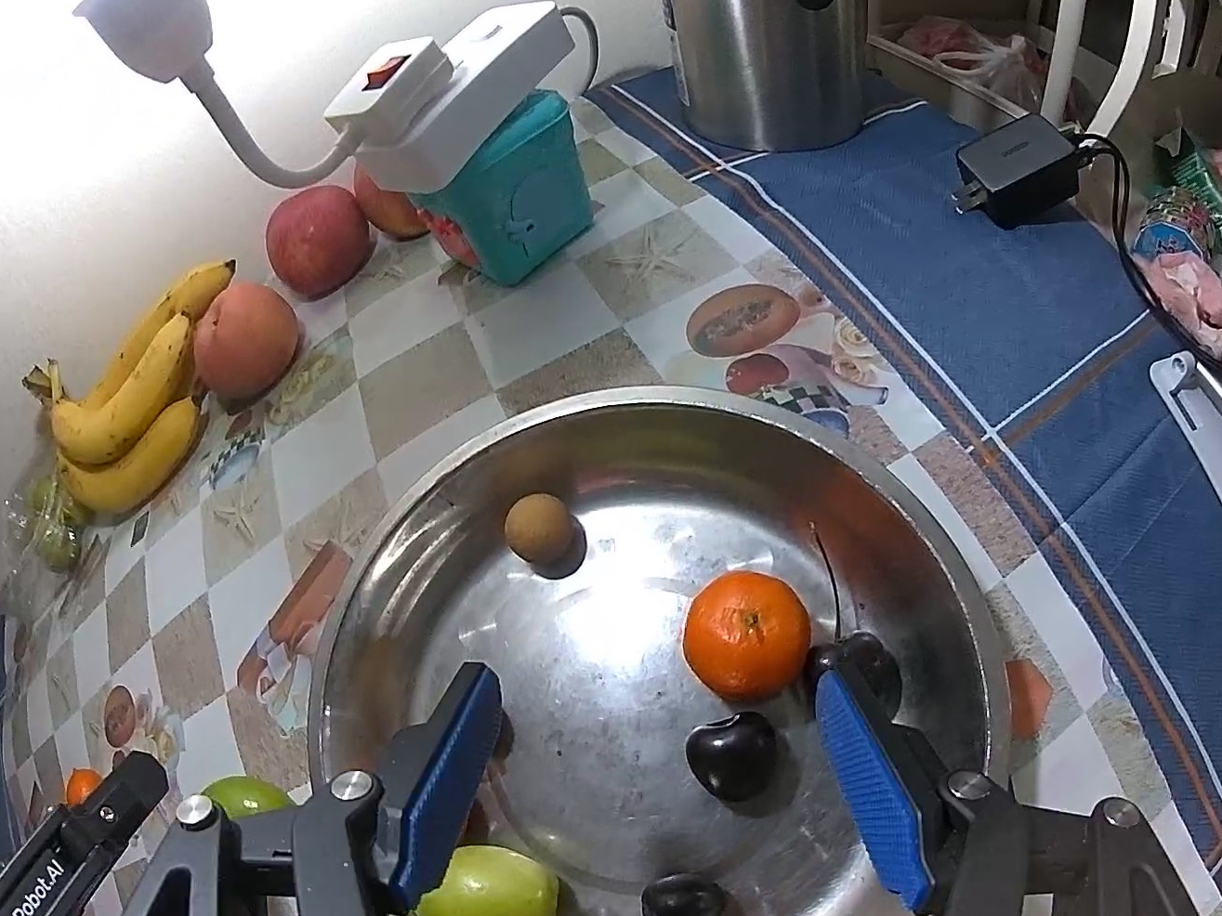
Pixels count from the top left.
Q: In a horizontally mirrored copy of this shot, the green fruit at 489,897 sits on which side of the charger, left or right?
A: Right.
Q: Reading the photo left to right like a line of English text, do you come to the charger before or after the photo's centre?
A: After.
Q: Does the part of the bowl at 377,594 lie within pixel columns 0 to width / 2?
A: Yes.
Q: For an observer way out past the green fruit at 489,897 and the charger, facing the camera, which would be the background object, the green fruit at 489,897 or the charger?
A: The green fruit.
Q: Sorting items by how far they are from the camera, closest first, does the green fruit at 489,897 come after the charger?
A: No.
